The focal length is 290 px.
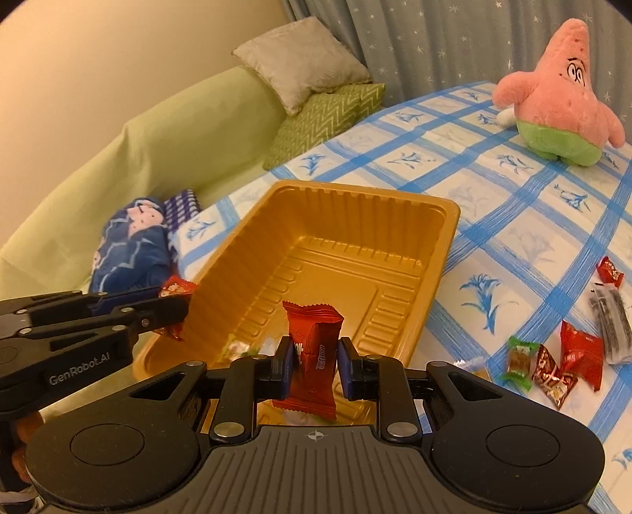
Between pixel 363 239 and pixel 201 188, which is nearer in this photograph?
pixel 363 239

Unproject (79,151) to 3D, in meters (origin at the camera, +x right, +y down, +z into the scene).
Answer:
(-1.103, -0.573, 0.958)

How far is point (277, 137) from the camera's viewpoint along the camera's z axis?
1094 millimetres

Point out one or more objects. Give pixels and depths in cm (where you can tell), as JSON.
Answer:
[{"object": "dark striped stick pack", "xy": [608, 316]}, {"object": "green-wrapped sweet", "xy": [520, 362], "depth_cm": 18.6}]

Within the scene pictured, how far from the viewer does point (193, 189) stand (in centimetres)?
115.5

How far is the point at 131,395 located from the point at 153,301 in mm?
103

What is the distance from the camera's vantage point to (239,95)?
103.7cm

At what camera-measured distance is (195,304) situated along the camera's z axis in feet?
0.88

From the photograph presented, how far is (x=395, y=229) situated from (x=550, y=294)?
0.18 m

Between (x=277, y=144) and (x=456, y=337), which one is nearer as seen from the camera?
(x=456, y=337)

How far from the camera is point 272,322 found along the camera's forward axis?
0.972ft

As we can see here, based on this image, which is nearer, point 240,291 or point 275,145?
point 240,291

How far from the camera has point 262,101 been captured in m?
1.08

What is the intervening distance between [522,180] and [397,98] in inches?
37.05

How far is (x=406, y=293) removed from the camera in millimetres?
274

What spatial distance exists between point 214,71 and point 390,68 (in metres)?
0.81

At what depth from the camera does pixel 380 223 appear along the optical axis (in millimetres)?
294

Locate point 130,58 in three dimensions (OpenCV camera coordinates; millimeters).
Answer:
(-842, -977, 868)
